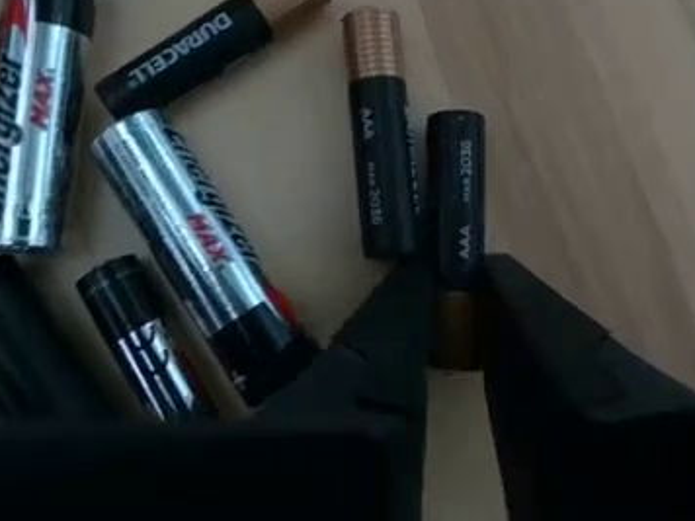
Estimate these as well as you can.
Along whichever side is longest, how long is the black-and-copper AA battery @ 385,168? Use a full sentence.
In the real world, the longest dimension of the black-and-copper AA battery @ 385,168 is about 4.3 cm.
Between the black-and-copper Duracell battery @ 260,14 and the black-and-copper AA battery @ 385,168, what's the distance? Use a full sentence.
The distance separating the black-and-copper Duracell battery @ 260,14 and the black-and-copper AA battery @ 385,168 is roughly 3.4 cm.
